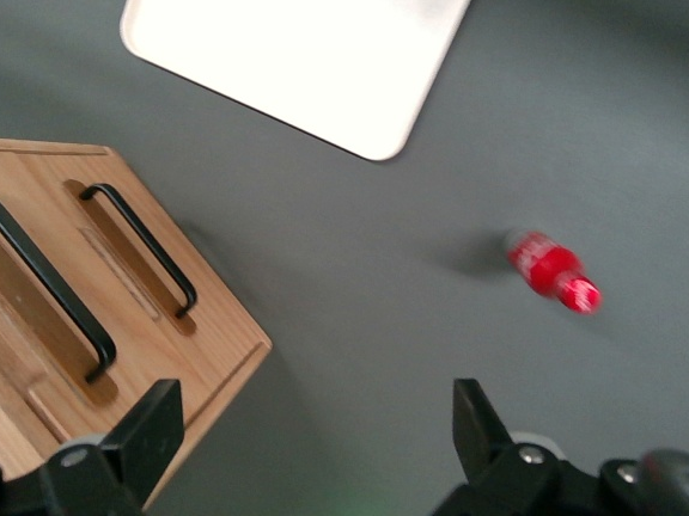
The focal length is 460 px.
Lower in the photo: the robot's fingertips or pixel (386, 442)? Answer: pixel (386, 442)
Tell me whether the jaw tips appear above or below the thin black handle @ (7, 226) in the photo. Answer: below
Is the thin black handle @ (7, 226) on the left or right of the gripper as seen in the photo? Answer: left
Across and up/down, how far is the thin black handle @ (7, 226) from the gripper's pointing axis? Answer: 0.238m left / 0.032m up
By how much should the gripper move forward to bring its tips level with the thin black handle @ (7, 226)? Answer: 0.186m
